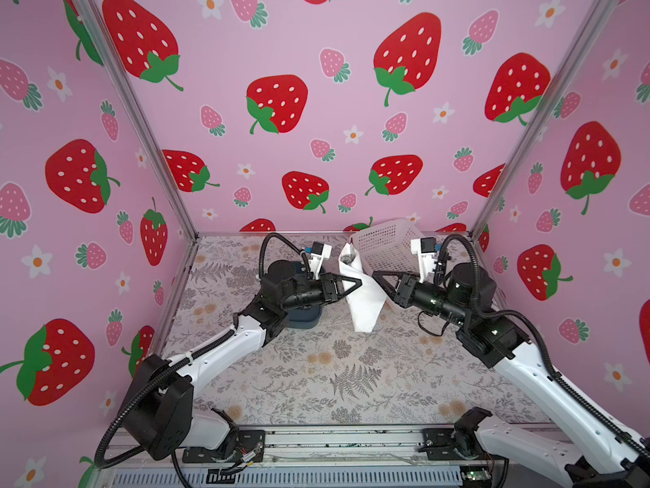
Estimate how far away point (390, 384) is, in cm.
85.5
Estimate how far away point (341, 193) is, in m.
1.145
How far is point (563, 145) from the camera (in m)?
0.807
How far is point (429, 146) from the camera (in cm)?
99.7
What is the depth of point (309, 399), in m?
0.830
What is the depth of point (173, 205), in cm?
112.6
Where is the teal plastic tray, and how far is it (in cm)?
(305, 317), 92.1 cm
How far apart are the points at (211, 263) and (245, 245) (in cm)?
15.1
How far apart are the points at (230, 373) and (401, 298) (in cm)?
57.2
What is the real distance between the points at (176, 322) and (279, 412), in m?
0.459
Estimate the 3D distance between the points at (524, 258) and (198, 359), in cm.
102.2
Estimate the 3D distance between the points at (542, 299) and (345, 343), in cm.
61.9
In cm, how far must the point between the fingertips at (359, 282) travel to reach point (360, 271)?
2.8
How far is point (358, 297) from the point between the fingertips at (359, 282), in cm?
3.6
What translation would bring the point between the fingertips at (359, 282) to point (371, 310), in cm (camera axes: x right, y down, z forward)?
2.6, 6.4, -1.8
